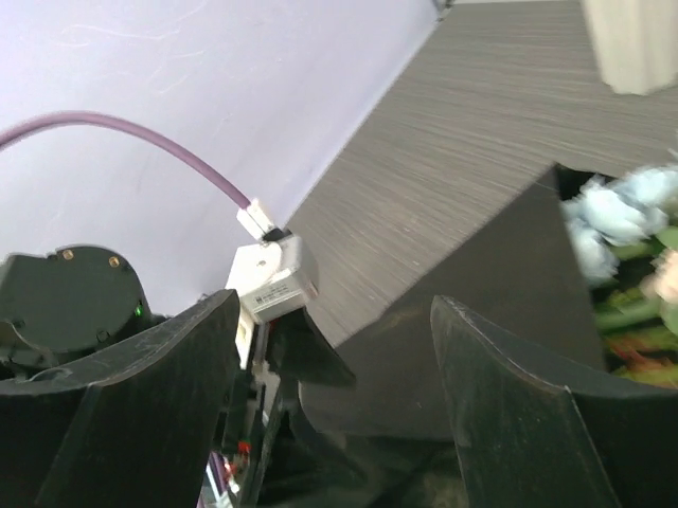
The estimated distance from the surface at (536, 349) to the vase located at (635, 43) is 17.2 inches.
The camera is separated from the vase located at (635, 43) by 15.3 inches.
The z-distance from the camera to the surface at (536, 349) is 3.7 inches.
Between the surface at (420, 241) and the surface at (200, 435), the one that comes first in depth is the surface at (200, 435).
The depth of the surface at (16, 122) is 21.7 inches.
